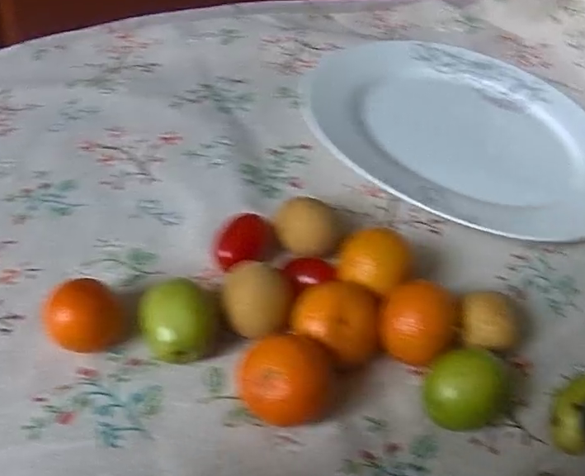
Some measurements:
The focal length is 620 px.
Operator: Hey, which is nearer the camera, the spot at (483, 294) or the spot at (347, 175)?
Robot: spot at (483, 294)
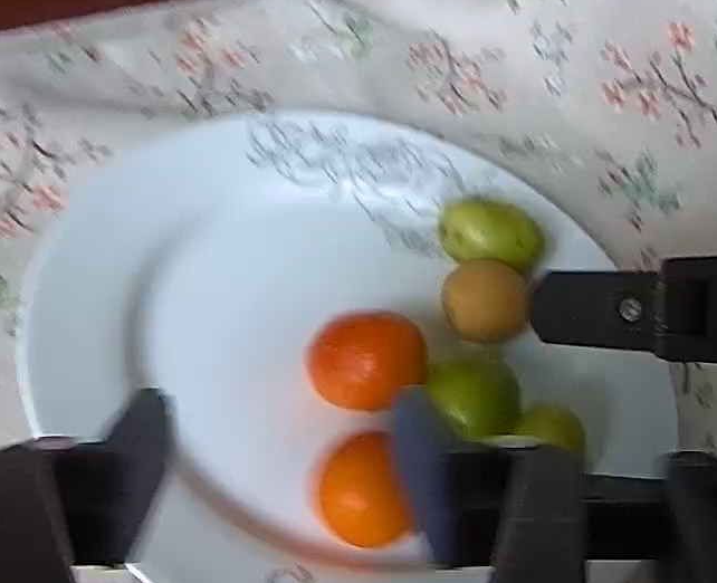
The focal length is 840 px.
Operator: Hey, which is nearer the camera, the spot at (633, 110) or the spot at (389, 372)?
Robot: spot at (389, 372)
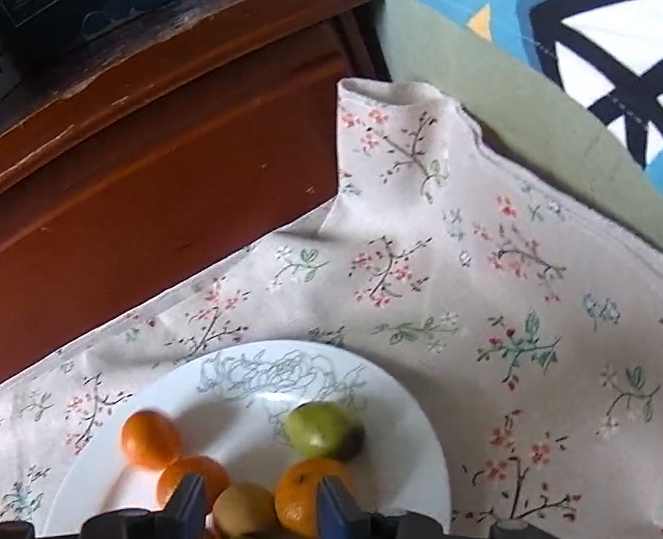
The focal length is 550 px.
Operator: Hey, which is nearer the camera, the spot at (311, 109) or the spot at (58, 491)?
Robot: spot at (58, 491)
